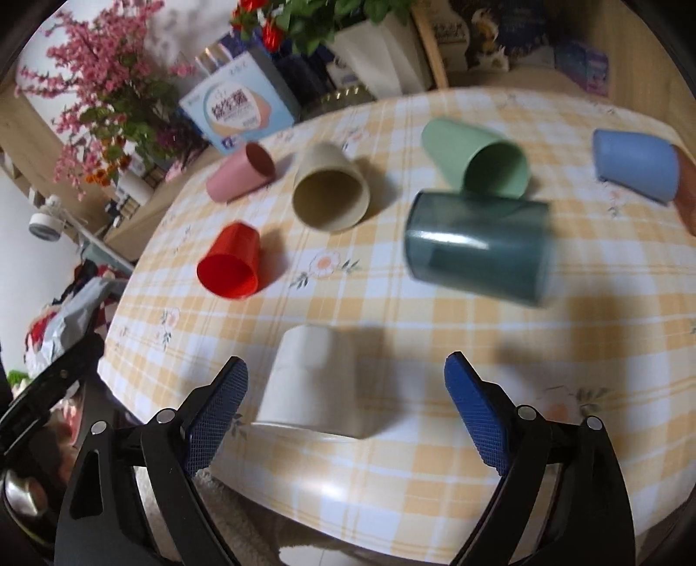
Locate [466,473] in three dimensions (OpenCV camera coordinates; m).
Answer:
(0.076, 0.113, 0.123)

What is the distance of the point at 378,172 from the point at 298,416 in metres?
0.269

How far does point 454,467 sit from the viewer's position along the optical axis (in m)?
0.128

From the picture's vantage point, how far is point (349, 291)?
225mm

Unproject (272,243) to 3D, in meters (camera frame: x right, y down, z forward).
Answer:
(-0.082, -0.053, 0.301)

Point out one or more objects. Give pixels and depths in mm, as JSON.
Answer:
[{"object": "checked tablecloth", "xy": [435, 317], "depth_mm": 184}, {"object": "white cup", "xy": [311, 383], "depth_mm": 137}]

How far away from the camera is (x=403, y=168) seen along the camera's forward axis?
0.917ft

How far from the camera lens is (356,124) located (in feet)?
1.259

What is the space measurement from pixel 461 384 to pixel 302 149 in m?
0.431

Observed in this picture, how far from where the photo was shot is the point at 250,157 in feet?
1.133

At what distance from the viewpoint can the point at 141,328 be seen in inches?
13.87

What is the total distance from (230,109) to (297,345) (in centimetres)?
67.3

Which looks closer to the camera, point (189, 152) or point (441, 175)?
point (441, 175)

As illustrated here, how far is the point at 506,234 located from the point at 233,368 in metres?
0.148

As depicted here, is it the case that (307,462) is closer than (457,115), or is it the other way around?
(307,462)

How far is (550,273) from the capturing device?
0.524ft

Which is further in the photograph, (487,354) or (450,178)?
(450,178)

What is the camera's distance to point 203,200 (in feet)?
1.579
